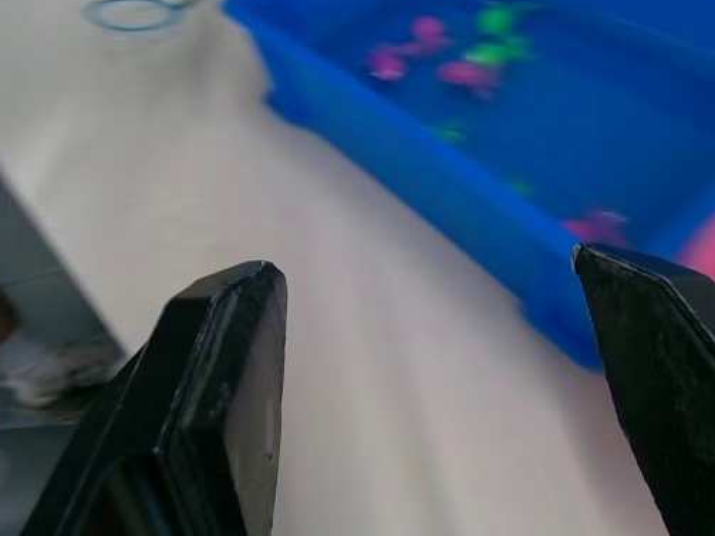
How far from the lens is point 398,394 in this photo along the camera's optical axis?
0.266 meters

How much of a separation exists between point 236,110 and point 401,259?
185 mm

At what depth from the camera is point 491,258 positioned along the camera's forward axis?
27.6cm

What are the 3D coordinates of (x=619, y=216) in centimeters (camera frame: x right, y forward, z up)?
(13.1, 27.4, 2.6)

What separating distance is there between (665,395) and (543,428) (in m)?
0.186

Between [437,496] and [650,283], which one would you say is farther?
[437,496]

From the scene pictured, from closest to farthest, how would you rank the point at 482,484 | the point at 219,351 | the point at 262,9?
1. the point at 219,351
2. the point at 482,484
3. the point at 262,9

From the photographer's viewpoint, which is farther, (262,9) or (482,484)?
(262,9)

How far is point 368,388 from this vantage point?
10.68 inches

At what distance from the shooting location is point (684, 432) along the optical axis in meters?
0.066

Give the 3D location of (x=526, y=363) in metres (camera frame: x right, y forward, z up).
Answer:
(0.079, 0.259, -0.044)

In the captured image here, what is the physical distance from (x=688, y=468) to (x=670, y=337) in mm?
16

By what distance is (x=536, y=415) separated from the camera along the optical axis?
0.808ft

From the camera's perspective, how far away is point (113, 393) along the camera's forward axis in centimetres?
6.1

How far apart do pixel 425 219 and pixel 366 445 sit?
0.128 meters

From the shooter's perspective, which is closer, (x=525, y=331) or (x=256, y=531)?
(x=256, y=531)

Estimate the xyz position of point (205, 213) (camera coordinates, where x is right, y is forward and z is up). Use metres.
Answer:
(-0.097, 0.359, 0.035)

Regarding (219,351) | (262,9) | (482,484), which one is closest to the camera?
(219,351)

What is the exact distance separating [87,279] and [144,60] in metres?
0.217

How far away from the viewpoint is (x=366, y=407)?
267mm

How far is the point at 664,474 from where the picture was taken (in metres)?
0.071

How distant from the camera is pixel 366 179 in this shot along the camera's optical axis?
0.343 meters
